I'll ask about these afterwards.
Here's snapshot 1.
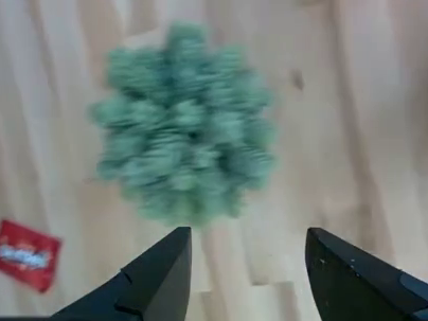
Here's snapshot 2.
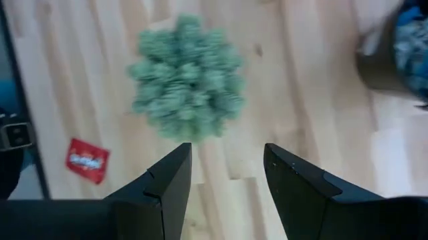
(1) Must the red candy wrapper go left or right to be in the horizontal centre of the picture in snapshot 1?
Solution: right
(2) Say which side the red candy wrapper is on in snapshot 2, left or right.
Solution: left
